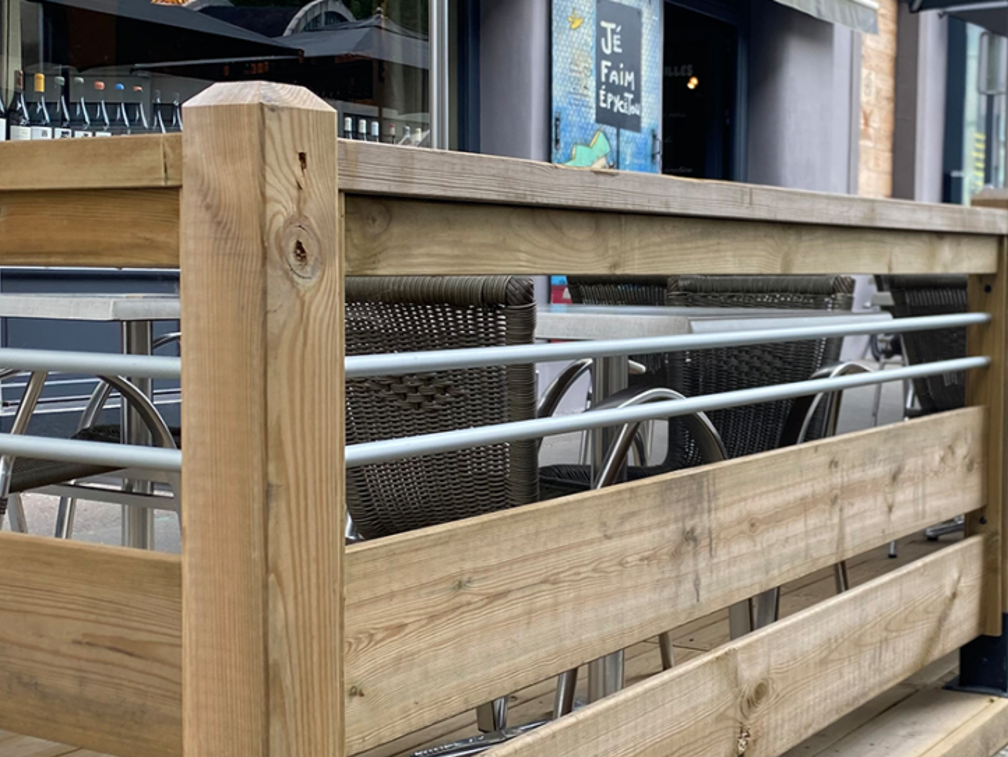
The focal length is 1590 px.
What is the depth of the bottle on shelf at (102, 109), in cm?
742.6
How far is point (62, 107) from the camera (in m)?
7.227
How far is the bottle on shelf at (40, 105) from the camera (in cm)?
712.5
